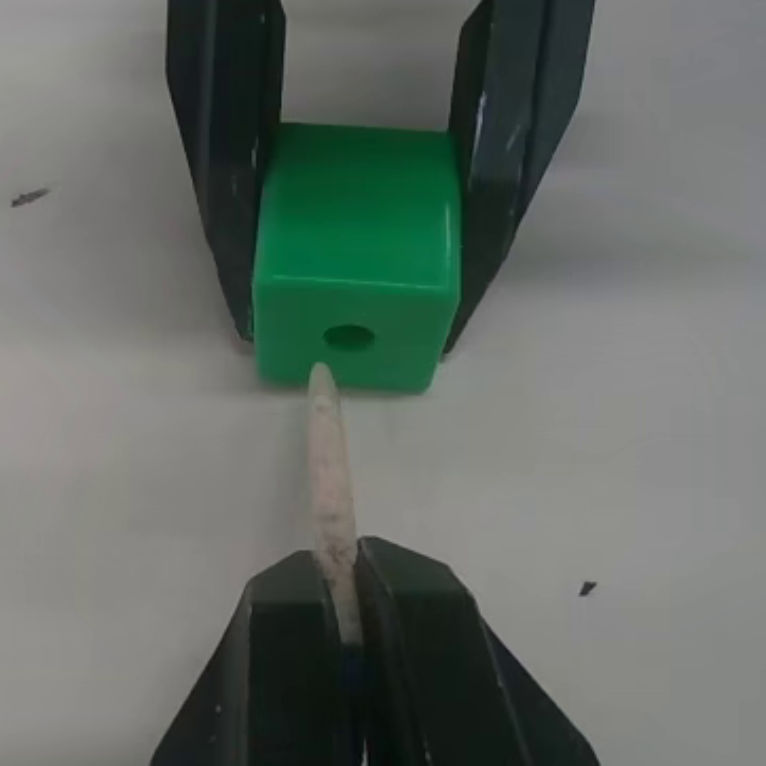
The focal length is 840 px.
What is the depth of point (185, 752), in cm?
6.8
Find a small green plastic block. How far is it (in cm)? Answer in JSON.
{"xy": [360, 206], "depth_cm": 11.2}
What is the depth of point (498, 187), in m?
0.11
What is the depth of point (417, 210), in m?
0.11
